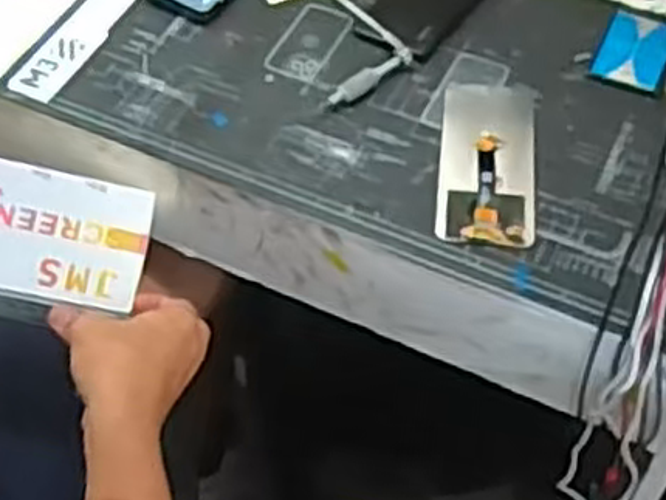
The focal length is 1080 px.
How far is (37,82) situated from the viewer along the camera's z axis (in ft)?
2.887

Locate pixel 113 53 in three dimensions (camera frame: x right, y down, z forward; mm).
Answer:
(-186, -167, 903)

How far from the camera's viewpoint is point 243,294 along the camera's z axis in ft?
3.447

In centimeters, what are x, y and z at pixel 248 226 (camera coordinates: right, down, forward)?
(-6.7, -1.9, 85.7)

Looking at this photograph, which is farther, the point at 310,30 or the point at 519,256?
the point at 310,30

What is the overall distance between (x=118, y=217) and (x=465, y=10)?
0.357 metres

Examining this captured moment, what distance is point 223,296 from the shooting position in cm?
104.0

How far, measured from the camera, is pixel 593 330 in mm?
752

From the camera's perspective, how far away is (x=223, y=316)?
3.423ft

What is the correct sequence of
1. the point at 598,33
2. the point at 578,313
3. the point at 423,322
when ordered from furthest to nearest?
the point at 598,33
the point at 423,322
the point at 578,313

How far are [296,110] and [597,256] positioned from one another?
10.25 inches

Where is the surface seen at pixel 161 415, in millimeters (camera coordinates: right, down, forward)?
(-111, 107, 698)

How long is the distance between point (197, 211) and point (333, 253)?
12.7 cm

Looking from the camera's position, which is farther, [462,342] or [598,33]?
[598,33]

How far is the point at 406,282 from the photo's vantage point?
81.4cm

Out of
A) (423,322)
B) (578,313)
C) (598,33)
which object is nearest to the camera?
(578,313)

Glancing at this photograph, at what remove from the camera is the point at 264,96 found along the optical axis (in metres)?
0.871

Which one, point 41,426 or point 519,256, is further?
point 41,426

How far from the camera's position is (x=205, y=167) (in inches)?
32.78

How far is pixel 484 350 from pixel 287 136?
0.224m

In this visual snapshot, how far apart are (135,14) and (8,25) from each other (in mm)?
113

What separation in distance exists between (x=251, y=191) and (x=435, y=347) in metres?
0.189

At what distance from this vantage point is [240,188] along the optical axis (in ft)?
2.713
